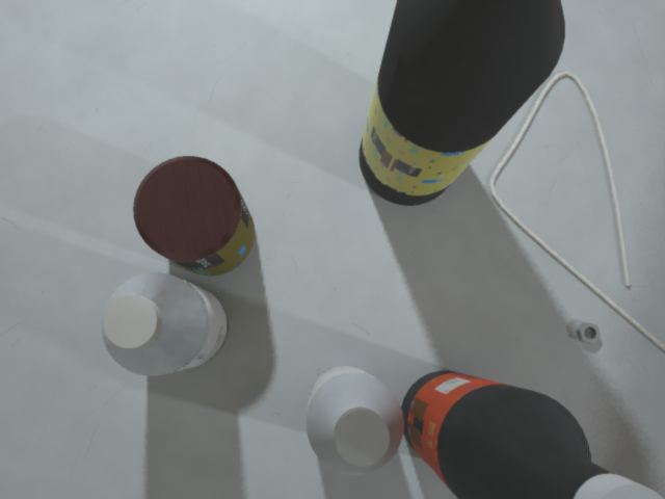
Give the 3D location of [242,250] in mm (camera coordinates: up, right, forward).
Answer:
(0, -71, 481)

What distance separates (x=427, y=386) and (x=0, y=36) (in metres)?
0.477

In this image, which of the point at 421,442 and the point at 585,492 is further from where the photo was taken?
the point at 421,442

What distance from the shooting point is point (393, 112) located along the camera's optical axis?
36.5cm

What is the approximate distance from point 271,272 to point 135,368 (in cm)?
16.3

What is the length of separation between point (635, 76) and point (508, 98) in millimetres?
330

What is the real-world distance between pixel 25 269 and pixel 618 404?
0.514m

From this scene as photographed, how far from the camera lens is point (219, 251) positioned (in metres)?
0.419

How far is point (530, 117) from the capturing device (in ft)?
1.786

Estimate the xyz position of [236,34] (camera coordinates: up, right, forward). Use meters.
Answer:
(0.194, -0.087, 0.550)

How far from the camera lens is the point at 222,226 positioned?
414 mm

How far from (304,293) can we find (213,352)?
9.2cm

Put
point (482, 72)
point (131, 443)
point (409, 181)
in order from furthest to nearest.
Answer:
point (131, 443) > point (409, 181) > point (482, 72)

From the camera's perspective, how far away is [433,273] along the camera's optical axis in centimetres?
52.5

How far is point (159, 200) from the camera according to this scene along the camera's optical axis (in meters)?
0.415

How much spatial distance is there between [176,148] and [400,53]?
285mm

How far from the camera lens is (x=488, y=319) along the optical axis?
1.711ft

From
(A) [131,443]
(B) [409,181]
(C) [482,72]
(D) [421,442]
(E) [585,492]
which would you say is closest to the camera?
(E) [585,492]

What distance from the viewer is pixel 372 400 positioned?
0.365 meters

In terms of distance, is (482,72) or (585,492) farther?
(482,72)

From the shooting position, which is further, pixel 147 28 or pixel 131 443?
pixel 147 28

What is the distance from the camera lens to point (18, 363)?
50.3cm

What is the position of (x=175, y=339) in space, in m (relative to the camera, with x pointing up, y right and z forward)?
(-0.055, -0.097, 0.376)
